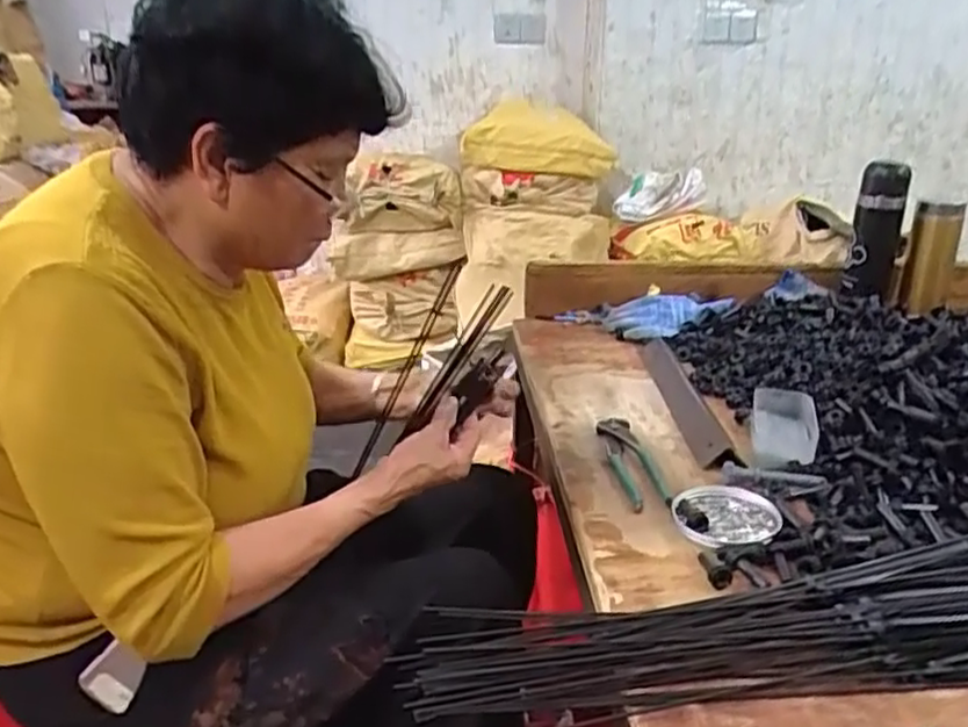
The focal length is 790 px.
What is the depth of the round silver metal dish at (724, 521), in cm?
69.6
